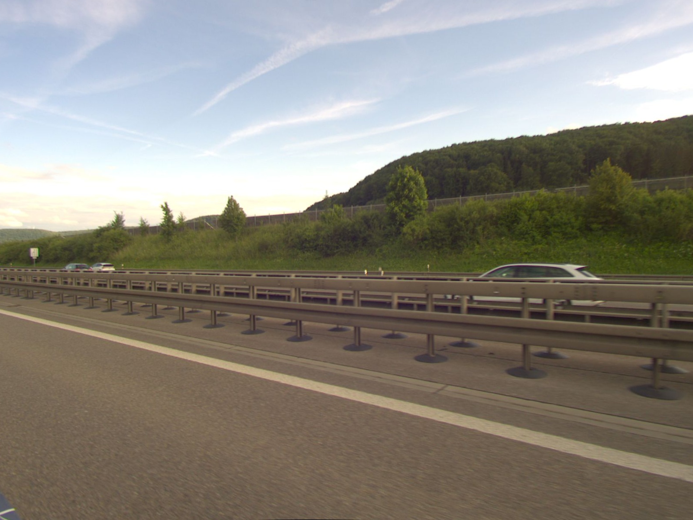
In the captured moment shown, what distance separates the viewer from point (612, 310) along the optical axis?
6.57 metres

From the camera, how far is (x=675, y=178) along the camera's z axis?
37.8 metres

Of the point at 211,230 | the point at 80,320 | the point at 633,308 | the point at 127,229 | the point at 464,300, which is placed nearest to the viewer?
the point at 633,308

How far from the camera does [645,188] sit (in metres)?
39.5

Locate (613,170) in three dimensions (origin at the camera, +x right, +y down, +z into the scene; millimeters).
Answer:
(20631, -6746, 35260)

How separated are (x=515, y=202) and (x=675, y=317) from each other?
117 feet

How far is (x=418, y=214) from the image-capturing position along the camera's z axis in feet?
141

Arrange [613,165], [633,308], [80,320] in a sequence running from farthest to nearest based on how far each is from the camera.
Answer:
[613,165] > [80,320] > [633,308]

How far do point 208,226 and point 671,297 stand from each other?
207ft

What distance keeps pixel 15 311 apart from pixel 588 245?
36586mm

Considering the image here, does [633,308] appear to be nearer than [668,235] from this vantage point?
Yes

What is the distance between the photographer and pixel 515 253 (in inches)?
1440

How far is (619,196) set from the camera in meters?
33.9

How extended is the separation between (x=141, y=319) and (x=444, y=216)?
35.2 m

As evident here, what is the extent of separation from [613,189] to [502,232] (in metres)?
8.59

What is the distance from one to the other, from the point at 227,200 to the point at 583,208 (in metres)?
39.7

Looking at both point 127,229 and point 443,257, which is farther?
point 127,229

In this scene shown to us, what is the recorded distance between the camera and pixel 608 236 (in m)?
34.9

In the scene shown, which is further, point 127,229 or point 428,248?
point 127,229

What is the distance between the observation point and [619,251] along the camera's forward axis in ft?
109

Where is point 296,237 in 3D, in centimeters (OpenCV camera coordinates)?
(-570, -248, 4787)

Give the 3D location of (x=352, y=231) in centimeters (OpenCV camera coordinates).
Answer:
(57, -287, 4486)

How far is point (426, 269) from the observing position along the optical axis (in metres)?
39.0
